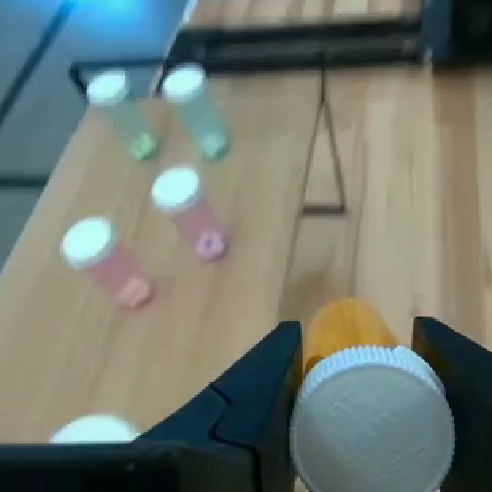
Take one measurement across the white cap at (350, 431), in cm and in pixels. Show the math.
True size ~ 2.5 cm
Opposite edges: (291, 431), (454, 431)
Size in the image = 454 - 291 = 163 px
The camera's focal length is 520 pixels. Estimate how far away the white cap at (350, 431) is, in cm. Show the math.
Distance from the camera = focal length * true size / size in the image = 520 * 2.5 / 163 = 8.0 cm
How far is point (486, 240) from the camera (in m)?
0.47
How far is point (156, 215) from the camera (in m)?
0.35
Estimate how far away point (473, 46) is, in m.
0.58
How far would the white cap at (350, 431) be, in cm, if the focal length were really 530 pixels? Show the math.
Distance from the camera = focal length * true size / size in the image = 530 * 2.5 / 163 = 8.1 cm
